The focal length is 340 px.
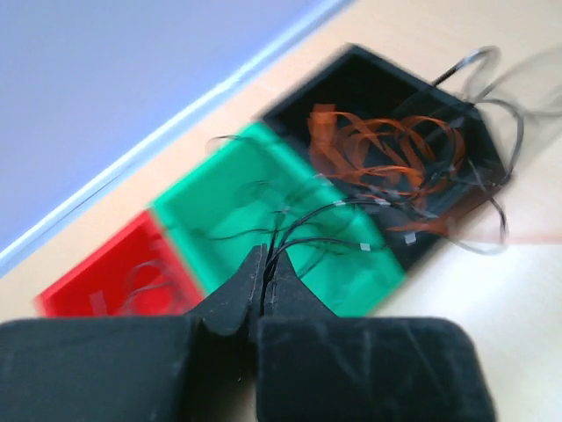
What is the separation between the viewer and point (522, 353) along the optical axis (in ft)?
0.816

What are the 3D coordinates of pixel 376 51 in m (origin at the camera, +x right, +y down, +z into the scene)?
(0.115, -0.204, 0.424)

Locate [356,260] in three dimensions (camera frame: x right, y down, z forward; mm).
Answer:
(63, 39, 300)

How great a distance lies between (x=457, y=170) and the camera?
0.298 m

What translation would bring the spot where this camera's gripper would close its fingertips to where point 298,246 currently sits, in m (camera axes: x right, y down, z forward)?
(0.020, 0.013, 0.178)

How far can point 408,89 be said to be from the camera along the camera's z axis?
0.303 metres

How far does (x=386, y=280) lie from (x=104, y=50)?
363mm

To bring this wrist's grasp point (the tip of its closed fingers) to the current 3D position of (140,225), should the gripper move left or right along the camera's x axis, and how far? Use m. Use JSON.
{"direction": "left", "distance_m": 0.117}

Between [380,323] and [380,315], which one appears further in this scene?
[380,315]

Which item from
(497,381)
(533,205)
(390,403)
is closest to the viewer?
(390,403)

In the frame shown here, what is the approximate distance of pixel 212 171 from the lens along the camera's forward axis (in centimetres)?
30.0

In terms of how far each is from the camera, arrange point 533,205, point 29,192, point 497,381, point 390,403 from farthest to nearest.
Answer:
point 29,192 → point 533,205 → point 497,381 → point 390,403

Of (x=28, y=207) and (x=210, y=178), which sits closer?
(x=210, y=178)

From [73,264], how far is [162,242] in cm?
17.7

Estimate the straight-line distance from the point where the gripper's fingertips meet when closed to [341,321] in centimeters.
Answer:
11.6

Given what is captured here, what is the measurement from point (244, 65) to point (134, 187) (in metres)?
0.219

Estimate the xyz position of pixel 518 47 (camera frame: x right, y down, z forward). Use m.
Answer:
(0.257, -0.183, 0.371)

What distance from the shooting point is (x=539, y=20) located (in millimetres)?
381

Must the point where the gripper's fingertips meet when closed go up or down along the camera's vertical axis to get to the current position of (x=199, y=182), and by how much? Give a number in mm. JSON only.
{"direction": "up", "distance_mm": 45}

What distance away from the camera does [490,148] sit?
269 millimetres

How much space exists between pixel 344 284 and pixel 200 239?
139 mm

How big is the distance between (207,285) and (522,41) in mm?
418

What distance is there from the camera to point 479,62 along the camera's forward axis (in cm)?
37.6

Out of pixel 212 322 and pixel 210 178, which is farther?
pixel 210 178

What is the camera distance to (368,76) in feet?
1.092

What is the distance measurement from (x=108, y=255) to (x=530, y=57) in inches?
18.29

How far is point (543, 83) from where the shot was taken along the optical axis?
34.4 cm
